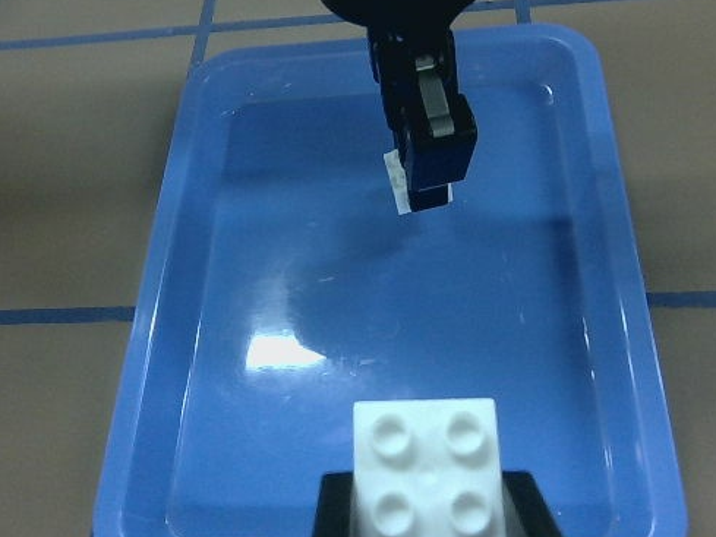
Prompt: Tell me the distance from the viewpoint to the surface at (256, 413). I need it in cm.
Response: It's roughly 36.0cm from the lens.

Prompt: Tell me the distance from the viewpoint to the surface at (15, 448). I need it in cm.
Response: It's roughly 37.4cm from the lens.

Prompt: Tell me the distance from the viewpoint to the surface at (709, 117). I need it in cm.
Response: It's roughly 41.1cm from the lens.

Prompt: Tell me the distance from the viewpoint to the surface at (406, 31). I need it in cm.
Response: It's roughly 26.7cm from the lens.

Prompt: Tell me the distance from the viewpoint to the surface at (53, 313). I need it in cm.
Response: It's roughly 41.3cm from the lens.

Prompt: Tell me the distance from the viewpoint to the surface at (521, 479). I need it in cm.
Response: It's roughly 15.1cm from the lens.

